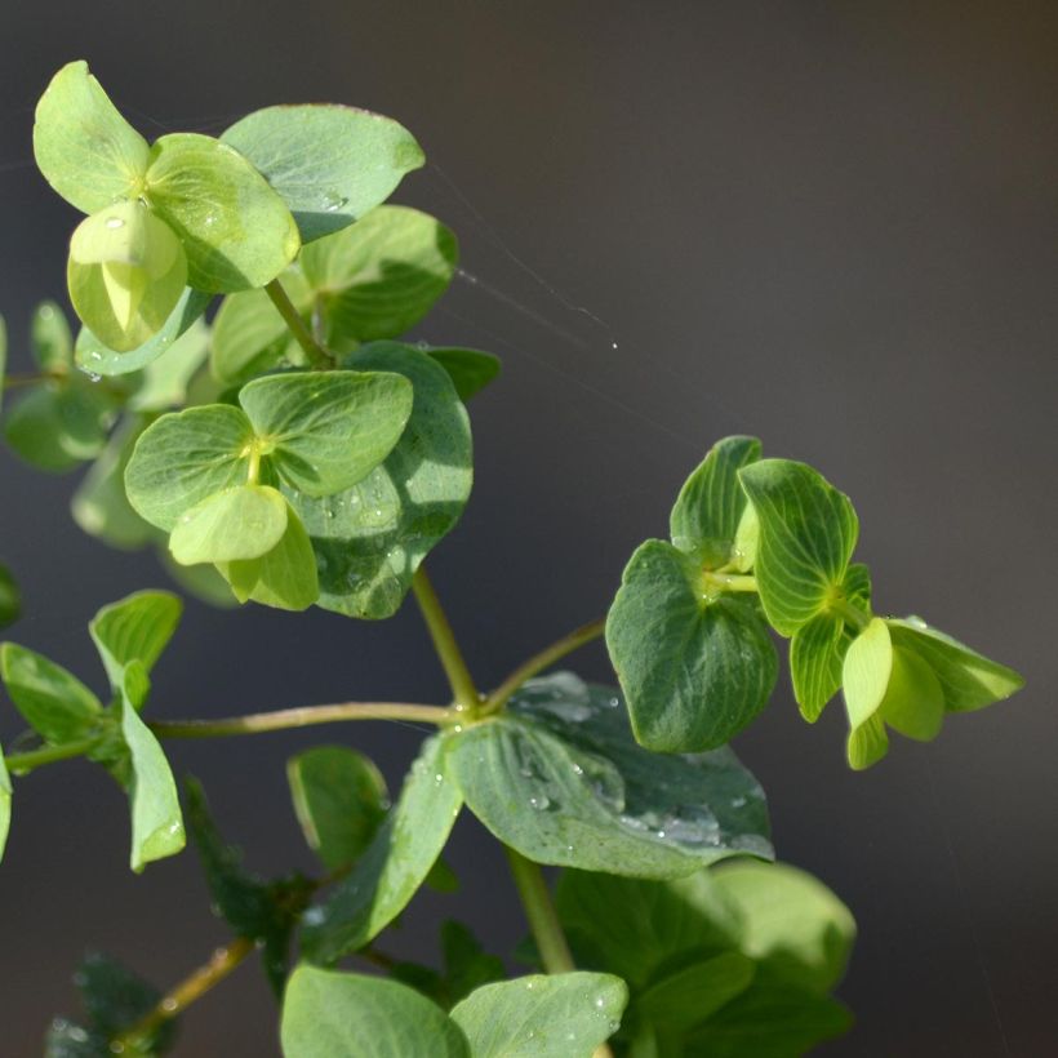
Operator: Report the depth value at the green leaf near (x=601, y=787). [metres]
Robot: 0.140 metres
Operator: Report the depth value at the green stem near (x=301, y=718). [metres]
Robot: 0.142 metres
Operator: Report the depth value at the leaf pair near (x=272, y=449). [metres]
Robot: 0.128 metres
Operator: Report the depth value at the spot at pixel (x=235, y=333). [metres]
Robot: 0.146 metres
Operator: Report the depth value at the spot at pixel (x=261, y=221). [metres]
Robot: 0.124 metres
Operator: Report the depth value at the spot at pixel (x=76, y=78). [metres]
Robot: 0.124 metres
